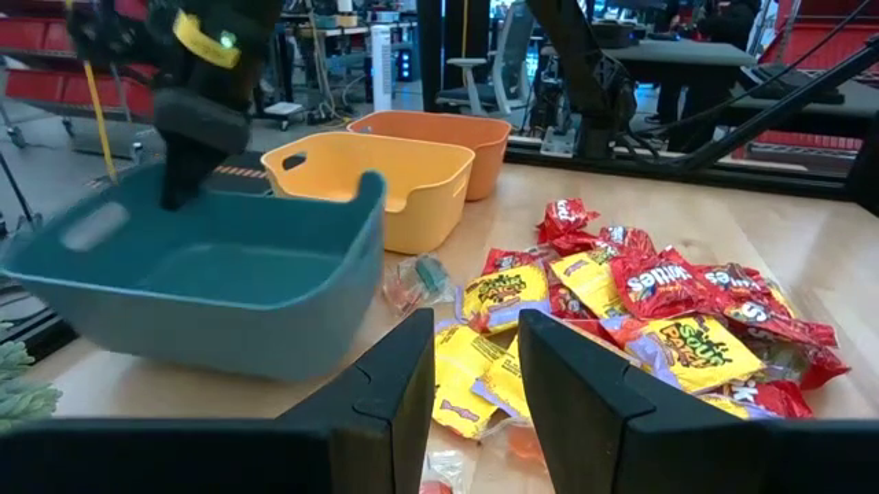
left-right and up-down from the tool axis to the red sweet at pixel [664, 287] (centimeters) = right by 14.6, down by 7.6
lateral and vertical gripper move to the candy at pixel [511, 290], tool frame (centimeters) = right by 4.2, down by 9.0
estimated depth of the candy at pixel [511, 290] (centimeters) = 34.4
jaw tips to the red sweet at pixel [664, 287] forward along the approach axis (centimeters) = 19.1
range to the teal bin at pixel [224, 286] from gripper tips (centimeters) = 31.2
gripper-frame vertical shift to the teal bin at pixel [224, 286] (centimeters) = down by 9.3
